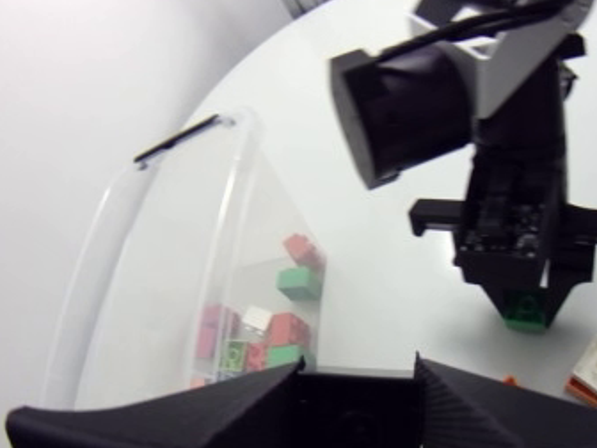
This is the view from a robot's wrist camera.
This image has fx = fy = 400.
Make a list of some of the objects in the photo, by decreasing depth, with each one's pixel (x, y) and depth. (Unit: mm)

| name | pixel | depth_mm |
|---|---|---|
| clear plastic bin | [196, 265] | 427 |
| red block | [299, 248] | 359 |
| red block | [283, 328] | 311 |
| white block | [256, 320] | 274 |
| red block | [256, 354] | 268 |
| red block | [212, 315] | 207 |
| red block | [206, 338] | 200 |

